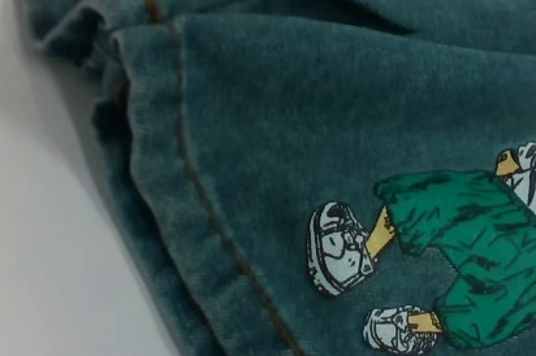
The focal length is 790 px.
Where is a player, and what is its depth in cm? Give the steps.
Pixel: (530, 228)
Edges: (464, 171), (505, 339)
Span in pixels = √((505 − 464)² + (339 − 171)²) = 173 px
Actual span ≈ 5.7 cm
Depth = focal length × actual span / span in pixels = 790 × 5.7 / 173 = 26.0 cm
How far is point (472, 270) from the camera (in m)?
0.24
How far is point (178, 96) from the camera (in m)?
0.20
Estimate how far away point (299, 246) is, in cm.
21.6
